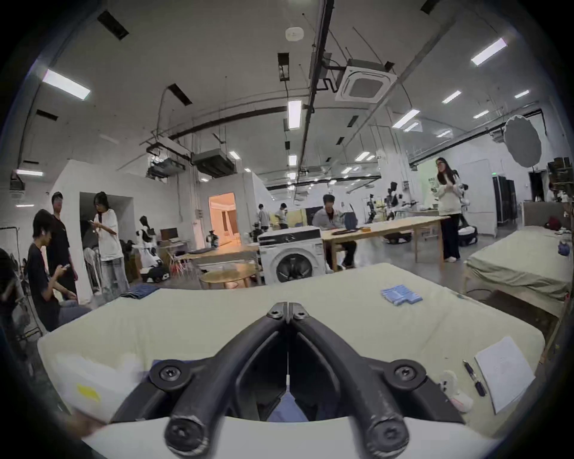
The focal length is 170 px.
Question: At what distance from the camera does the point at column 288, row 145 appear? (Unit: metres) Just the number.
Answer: 8.80

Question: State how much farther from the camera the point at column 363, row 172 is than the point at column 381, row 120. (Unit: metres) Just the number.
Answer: 3.50

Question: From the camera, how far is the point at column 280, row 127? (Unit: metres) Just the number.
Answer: 6.90

